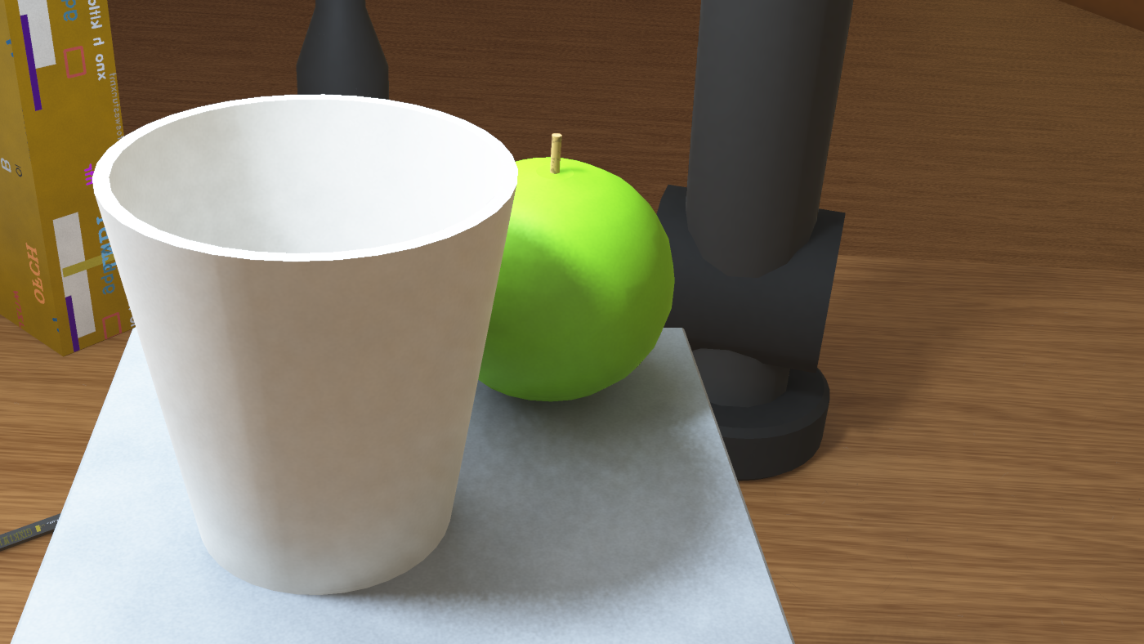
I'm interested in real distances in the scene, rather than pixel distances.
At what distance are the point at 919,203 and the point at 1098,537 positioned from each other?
1963mm

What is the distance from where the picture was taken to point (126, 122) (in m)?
2.672

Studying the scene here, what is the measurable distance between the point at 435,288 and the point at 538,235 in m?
0.076

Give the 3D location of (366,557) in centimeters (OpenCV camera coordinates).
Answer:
(-4.4, 5.1, 27.1)

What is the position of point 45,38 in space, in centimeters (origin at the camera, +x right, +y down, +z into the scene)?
(-28.2, -15.2, 67.5)

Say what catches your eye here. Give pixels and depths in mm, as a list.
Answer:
- cup [317, 346]: 232 mm

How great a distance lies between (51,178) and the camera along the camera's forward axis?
2.324 ft

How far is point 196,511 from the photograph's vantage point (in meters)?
0.276

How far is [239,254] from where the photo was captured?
0.220m

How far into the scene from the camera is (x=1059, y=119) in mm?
3041

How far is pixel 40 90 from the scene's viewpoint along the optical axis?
0.684 meters

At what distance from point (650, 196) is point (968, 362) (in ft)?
5.609

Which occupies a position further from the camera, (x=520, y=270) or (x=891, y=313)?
(x=891, y=313)

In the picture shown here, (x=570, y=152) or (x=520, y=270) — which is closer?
(x=520, y=270)

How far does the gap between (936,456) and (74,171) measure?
0.519m

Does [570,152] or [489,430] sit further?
[570,152]

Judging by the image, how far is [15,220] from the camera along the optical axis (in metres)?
0.734

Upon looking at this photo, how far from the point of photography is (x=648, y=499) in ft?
1.018
